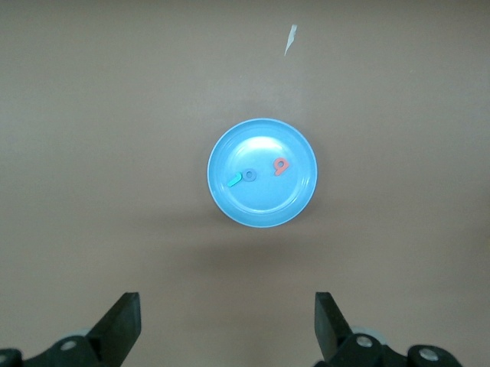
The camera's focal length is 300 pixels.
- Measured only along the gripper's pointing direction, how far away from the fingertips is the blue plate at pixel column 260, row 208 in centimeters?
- 39.2 cm
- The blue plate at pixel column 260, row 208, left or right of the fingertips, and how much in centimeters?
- Right by 3.4 cm
